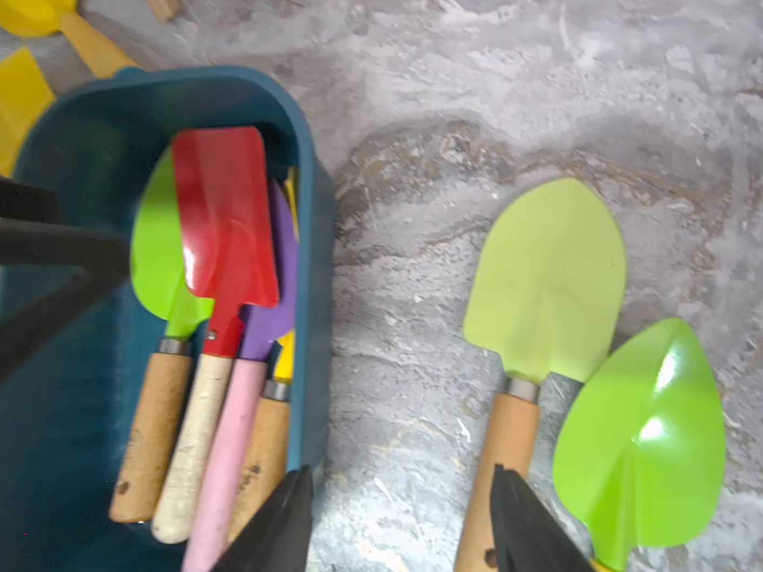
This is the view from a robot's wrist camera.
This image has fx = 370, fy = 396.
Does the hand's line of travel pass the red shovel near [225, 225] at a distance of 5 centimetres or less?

nope

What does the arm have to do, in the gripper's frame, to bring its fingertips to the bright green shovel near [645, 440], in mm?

right: 117 millimetres, down: 57 millimetres, forward: 66 millimetres

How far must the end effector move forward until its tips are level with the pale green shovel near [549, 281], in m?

approx. 0.114 metres

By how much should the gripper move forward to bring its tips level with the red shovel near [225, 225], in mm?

approx. 139 millimetres

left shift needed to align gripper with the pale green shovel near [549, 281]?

nope

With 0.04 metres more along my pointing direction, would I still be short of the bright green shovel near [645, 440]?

yep

